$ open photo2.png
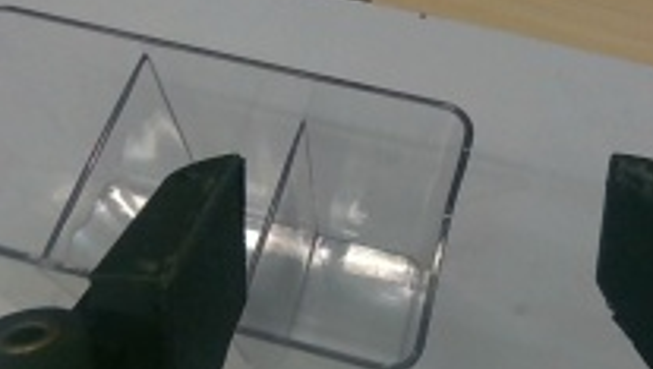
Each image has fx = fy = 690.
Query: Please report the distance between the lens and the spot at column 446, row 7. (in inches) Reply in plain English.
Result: 13.0 in from the camera.
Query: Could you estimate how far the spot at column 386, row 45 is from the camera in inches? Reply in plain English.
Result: It's roughly 11.8 in from the lens.
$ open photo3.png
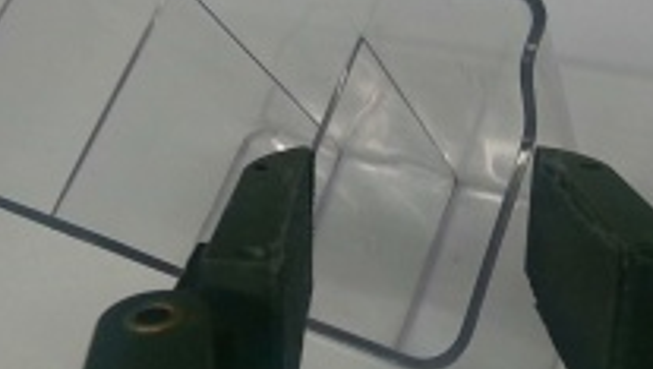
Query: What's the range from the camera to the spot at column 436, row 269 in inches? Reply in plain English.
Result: 8.0 in.
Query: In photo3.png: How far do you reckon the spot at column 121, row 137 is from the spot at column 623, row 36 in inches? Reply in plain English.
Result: Looks like 7.7 in.
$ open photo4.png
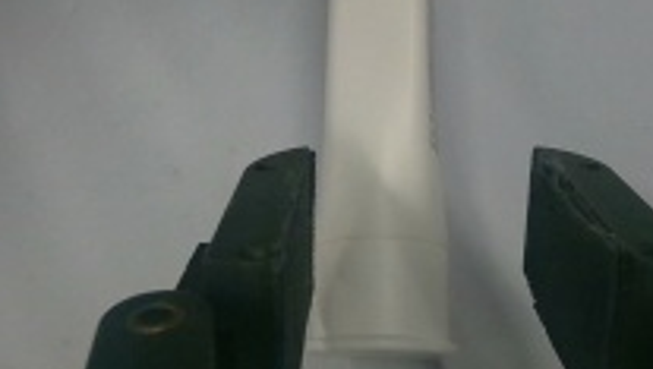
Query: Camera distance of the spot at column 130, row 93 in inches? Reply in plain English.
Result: Roughly 6.4 in.
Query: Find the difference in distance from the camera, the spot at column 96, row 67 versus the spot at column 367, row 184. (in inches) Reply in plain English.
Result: Around 2.7 in deeper.
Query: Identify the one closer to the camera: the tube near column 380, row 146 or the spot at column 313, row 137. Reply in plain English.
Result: The tube near column 380, row 146 is nearer.
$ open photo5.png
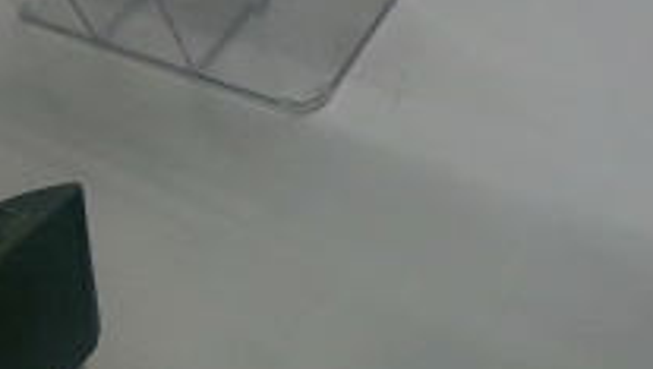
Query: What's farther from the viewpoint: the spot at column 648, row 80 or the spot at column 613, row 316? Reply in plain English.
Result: The spot at column 648, row 80 is the farther one.
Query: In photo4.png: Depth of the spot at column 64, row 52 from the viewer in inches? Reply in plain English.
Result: 6.8 in or so.
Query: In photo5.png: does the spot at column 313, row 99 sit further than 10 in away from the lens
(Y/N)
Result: N
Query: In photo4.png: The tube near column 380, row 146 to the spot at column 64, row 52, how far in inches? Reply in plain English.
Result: It's about 4.1 in.
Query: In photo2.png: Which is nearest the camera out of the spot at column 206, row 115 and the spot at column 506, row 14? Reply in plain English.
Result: The spot at column 206, row 115 is in front.
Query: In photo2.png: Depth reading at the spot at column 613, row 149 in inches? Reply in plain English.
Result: About 10.7 in from the camera.
